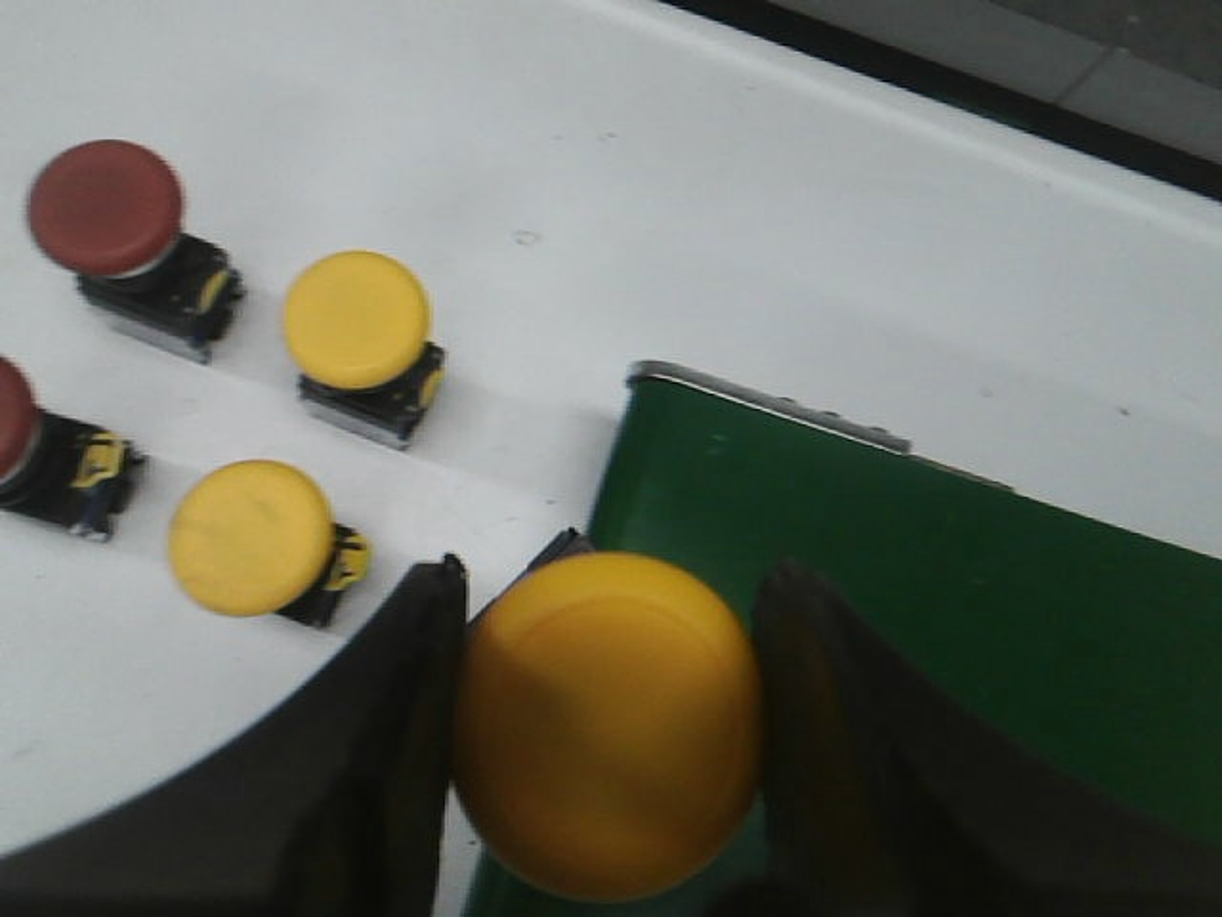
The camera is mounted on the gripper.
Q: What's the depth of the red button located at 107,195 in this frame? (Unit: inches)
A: 10
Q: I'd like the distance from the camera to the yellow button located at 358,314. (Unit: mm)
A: 249
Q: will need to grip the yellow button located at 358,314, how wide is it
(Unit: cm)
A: 4
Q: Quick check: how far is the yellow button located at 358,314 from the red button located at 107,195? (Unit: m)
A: 0.07
